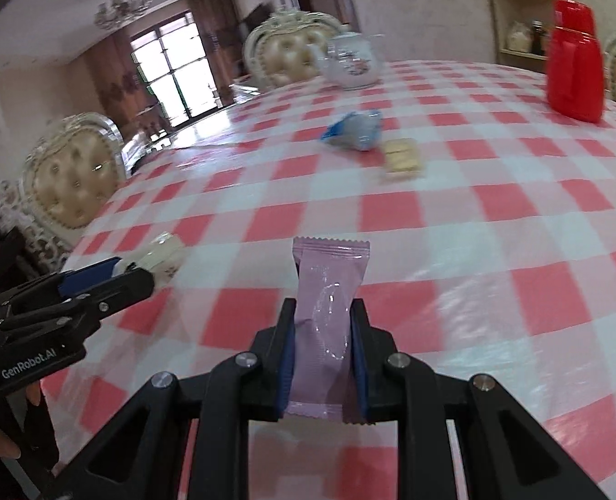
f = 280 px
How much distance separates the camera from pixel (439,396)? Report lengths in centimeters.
I'd estimate 6.1cm.
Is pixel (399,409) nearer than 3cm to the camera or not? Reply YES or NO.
NO
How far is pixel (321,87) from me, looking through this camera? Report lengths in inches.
Roughly 26.6in from the viewpoint.
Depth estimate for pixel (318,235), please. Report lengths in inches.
9.5in from the camera.
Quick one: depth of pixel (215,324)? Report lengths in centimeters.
It's 20.0cm away.
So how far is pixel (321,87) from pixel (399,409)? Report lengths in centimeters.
roughly 78.3cm
